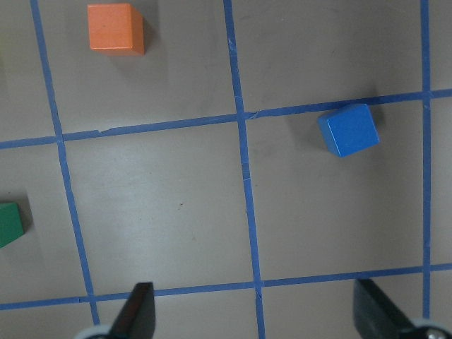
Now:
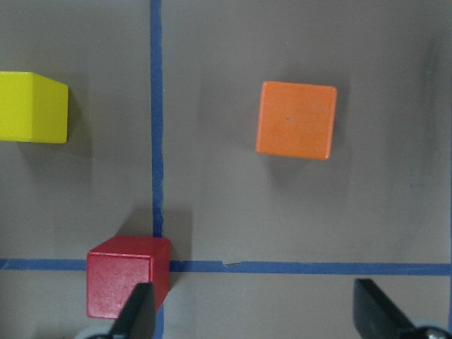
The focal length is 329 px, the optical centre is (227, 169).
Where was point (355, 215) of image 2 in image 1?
[175, 89]
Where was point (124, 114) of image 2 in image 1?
[20, 40]
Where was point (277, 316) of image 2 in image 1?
[138, 159]
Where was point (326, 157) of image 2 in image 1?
[131, 47]
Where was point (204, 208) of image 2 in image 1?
[81, 96]
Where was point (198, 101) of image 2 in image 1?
[65, 26]
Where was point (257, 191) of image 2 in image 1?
[112, 81]
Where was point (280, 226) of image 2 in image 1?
[130, 102]
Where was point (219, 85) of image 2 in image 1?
[77, 14]
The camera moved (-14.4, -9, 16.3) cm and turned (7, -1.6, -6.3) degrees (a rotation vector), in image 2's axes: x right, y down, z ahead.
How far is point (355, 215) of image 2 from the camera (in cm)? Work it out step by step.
Match in image 1: (175, 89)
Lens distortion: small
With the camera's turn undone = (175, 89) rotated by (-7, 1.6, 6.3) degrees = (192, 126)
Disparity in x = 192 − 355 = -163 px
Pixels from centre = 192 − 227 = -35 px
Depth = (focal length × move right − pixels from centre × move ahead) / disparity = (329 × (-14.4) − (-35) × 16.3) / (-163) = (-4737.6 − (-570.5)) / (-163) = -4167.1 / (-163) = 25.6 cm
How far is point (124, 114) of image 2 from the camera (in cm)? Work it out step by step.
Match in image 1: (20, 40)
Lens distortion: small
With the camera's turn undone = (20, 40) rotated by (-7, 1.6, 6.3) degrees = (53, 66)
Disparity in x = 53 − 124 = -71 px
Pixels from centre = 53 − 227 = -174 px
Depth = (focal length × move right − pixels from centre × move ahead) / disparity = (329 × (-14.4) − (-174) × 16.3) / (-71) = (-4737.6 − (-2836.2)) / (-71) = -1901.4 / (-71) = 26.8 cm
